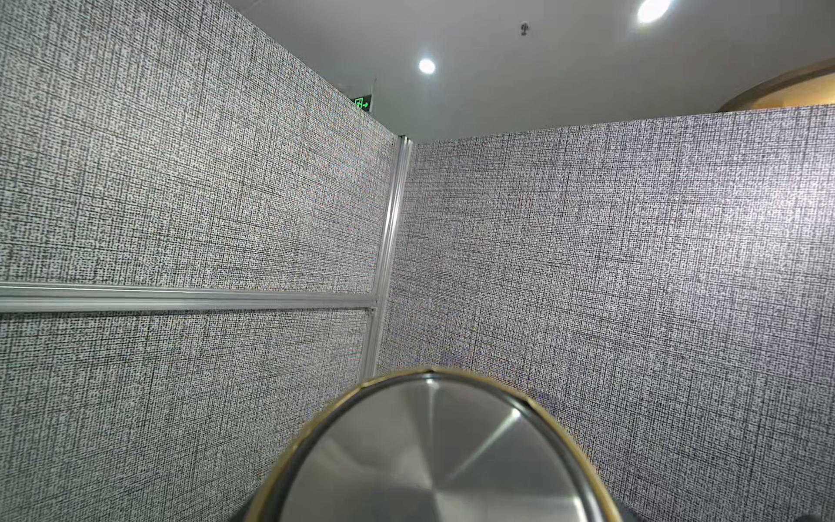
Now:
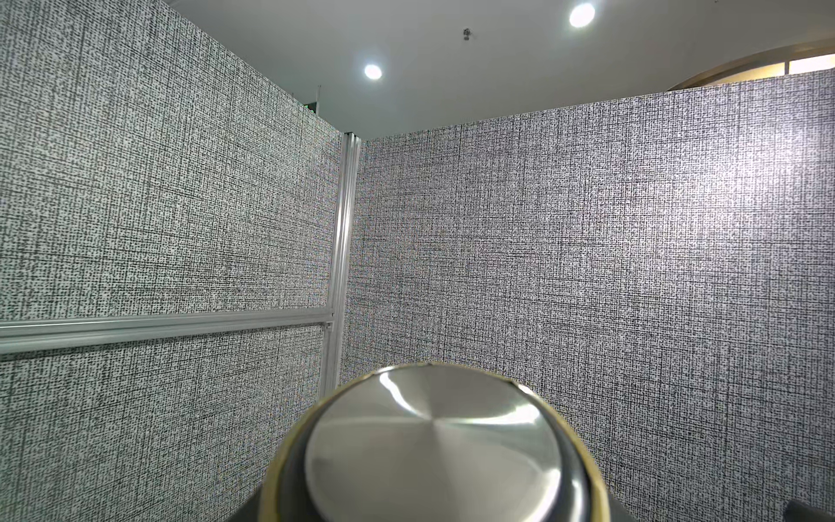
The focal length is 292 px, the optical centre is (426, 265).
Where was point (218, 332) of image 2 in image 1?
[284, 308]
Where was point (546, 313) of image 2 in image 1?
[576, 323]
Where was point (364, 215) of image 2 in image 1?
[411, 213]
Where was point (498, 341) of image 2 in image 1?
[527, 344]
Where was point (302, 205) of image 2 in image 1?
[357, 202]
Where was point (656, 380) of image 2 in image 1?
[683, 401]
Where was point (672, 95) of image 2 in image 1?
[732, 116]
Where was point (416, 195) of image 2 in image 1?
[460, 198]
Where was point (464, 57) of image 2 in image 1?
[520, 52]
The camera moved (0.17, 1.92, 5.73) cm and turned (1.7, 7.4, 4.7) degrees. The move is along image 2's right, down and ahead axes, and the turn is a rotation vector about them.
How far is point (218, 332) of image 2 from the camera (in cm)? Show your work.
Same point in image 1: (284, 308)
Lens distortion: small
With the camera's turn undone = (284, 308) rotated by (-1.7, -7.4, -4.7) degrees = (238, 335)
Disparity in x = 238 - 218 = 20 px
Pixels from centre = 238 - 426 = -188 px
Depth = (focal length * move right - pixels from centre * move ahead) / disparity = (292 * 0.17 - (-188) * 5.73) / 20 = (49.64 - (-1077.24)) / 20 = 1126.88 / 20 = 56.3 cm
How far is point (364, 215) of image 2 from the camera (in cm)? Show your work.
Same point in image 1: (411, 213)
Lens distortion: small
With the camera's turn undone = (411, 213) rotated by (-1.7, -7.4, -4.7) degrees = (369, 224)
Disparity in y = 224 - 215 = 9 px, too small to triangulate
Estimated depth ~ 80.0 cm
